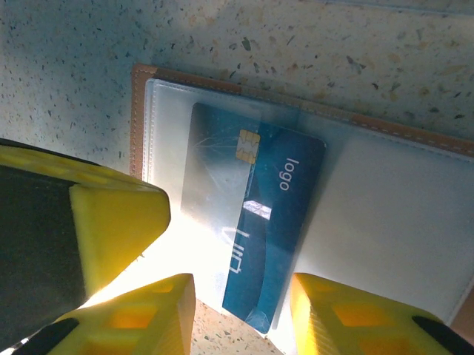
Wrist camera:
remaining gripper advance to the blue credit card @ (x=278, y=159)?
2.4 centimeters
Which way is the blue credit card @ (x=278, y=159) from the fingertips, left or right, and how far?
Right 1.2 centimeters
